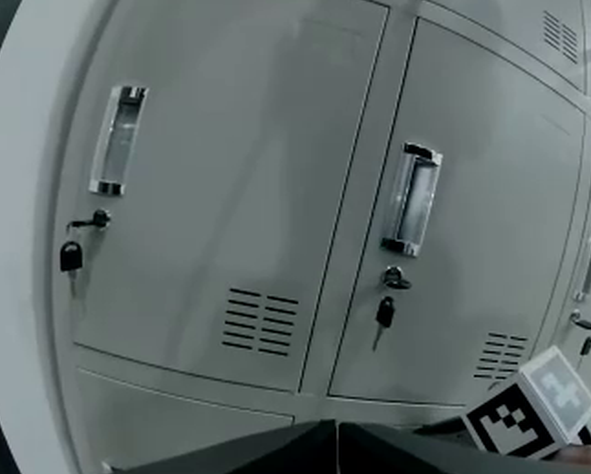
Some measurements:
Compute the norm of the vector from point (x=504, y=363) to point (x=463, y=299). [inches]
About 4 inches.
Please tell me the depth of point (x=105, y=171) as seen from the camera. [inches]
About 11 inches.
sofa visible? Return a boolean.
False
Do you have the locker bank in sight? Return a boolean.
True
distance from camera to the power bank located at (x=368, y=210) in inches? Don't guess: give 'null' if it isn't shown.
null
